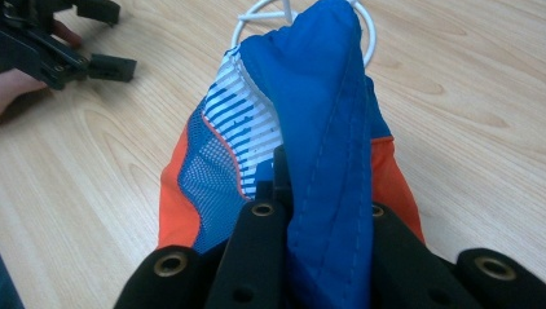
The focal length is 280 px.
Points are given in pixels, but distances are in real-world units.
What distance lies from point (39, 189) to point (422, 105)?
0.344 m

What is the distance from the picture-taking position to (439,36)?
0.252 m

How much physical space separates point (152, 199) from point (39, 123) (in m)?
0.163

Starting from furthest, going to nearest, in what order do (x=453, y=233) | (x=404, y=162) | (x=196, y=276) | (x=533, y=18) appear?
1. (x=533, y=18)
2. (x=404, y=162)
3. (x=453, y=233)
4. (x=196, y=276)

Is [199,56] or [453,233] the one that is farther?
[199,56]

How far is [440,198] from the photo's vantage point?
0.200m

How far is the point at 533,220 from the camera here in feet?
0.611

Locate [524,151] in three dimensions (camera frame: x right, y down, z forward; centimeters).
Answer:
(18.3, -0.2, 20.3)

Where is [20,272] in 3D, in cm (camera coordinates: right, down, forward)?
(-20.6, 9.6, 22.8)

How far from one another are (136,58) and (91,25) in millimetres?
93

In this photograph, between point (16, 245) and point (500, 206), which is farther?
point (16, 245)

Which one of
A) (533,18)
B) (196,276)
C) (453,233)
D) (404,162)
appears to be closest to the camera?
(196,276)

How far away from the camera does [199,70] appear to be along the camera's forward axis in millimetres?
280

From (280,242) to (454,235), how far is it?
17.9 centimetres

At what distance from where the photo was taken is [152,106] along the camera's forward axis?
0.271 m

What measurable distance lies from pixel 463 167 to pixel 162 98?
0.265m

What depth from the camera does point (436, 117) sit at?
0.223 metres

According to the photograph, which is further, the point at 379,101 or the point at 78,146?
the point at 78,146

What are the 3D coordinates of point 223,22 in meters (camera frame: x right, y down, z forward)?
(-0.053, -0.142, 0.300)

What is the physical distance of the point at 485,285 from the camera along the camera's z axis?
0.053 m

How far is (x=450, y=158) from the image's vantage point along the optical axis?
0.209 metres

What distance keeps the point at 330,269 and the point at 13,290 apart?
28.2cm

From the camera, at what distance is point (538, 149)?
0.663ft
